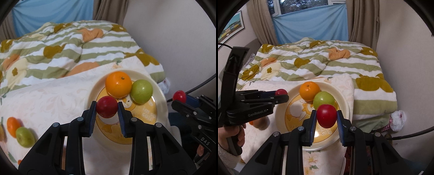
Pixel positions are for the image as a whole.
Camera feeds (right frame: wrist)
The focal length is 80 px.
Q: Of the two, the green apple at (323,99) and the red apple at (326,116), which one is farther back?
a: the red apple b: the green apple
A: b
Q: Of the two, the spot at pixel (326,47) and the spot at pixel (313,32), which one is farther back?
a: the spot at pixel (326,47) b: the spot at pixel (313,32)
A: b
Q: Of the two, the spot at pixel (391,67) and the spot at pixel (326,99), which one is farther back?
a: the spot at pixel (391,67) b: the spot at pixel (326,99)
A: a
